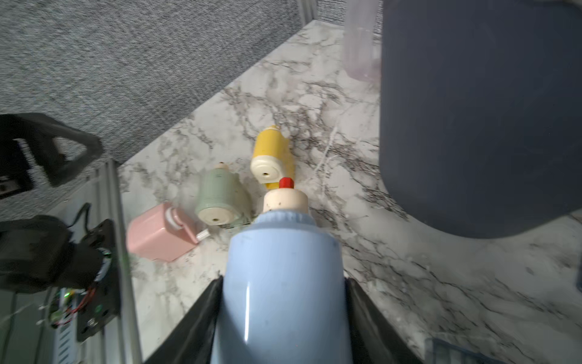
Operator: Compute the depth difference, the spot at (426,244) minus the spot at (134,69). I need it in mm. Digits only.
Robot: -265
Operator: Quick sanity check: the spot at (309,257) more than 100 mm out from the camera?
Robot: no
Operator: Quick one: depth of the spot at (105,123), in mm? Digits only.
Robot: 536
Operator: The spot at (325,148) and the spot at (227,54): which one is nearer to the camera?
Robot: spot at (325,148)
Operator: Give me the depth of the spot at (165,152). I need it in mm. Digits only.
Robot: 516
